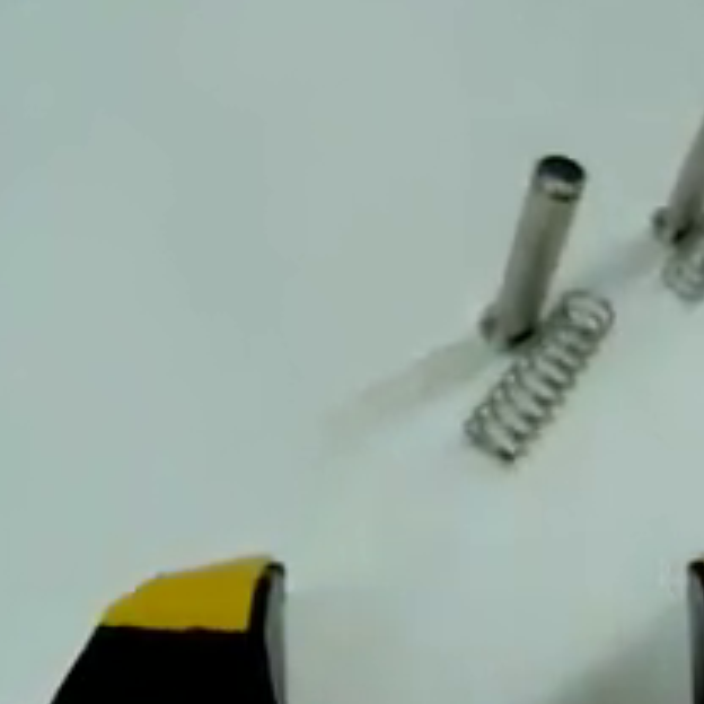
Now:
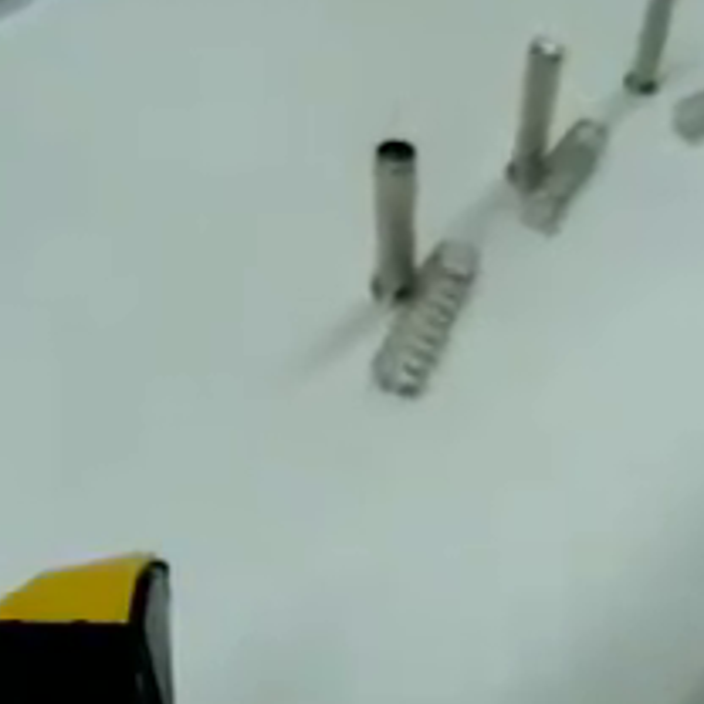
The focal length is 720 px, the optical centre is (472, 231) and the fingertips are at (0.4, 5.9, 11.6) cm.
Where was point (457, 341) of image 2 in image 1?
[572, 405]
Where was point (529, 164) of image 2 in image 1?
[682, 219]
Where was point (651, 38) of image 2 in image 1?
out of view
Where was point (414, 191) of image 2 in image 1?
[569, 220]
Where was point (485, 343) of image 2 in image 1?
[603, 412]
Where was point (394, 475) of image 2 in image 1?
[479, 543]
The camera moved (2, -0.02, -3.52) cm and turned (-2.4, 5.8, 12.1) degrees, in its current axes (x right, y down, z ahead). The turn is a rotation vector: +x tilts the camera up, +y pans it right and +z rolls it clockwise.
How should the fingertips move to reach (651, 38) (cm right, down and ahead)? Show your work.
Same point in image 1: out of view, so can't triangulate
Depth by eye ~ 29.8 cm
Right of the camera ~ 7.8 cm
Down from the camera ~ -8.4 cm
From the fingertips = (right, down, depth) - fingertips = (7.8, -8.4, 29.8) - (0.4, 5.9, 11.6) = (7.4, -14.3, 18.2) cm
Between the fingers? no
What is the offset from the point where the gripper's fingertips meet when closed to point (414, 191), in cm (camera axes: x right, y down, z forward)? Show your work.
Same point in image 1: (569, 220)
Lens distortion: small
Without the rotation = (569, 220) rotated by (2.4, -5.8, -12.1) degrees = (489, 178)
Shift in x = 489 - 414 = 75 px
Pixels from centre = 489 - 472 = 17 px
Depth = (focal length * move right - pixels from centre * move ahead) / shift = (720 * 2 - 17 * (-3.52)) / 75 = (1440 - (-59.84)) / 75 = 1499.84 / 75 = 20.0 cm
Right of the camera = (x - centre x) * depth / focal length = (414 - 472) * 20.0 / 720 = -1.6 cm
Down from the camera = (y - centre y) * depth / focal length = (191 - 231) * 20.0 / 720 = -1.1 cm
From the fingertips = (right, down, depth) - fingertips = (-1.6, -1.1, 20.0) - (0.4, 5.9, 11.6) = (-2.0, -7.0, 8.4) cm
Between the fingers? no
